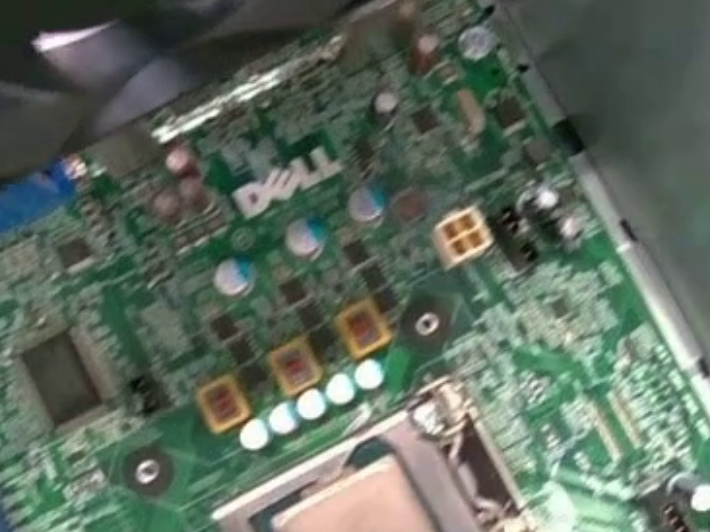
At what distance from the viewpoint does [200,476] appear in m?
0.179

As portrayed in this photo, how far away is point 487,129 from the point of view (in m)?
0.193

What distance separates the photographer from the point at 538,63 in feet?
0.665

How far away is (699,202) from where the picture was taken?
164 mm

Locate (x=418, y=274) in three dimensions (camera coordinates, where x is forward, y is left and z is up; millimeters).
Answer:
(188, -15, -2)

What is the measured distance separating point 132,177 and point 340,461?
3.35 inches

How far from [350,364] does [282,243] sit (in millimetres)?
34

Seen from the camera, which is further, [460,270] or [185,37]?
[460,270]

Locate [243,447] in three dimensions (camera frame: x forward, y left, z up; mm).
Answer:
(180, 27, -43)

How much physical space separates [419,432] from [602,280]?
5.8 cm

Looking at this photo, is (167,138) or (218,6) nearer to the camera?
(218,6)

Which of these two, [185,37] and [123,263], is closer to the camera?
[185,37]

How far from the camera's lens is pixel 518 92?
19.5cm

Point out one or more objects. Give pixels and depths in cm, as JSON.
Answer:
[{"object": "cpu", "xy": [363, 531], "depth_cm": 17.3}, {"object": "metal-framed socket", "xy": [247, 513], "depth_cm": 17.4}]

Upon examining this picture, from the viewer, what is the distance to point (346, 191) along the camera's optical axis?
19.0 cm

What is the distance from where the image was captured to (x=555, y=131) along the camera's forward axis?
20.3cm

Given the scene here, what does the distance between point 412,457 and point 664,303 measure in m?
0.075

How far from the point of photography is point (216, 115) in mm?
191
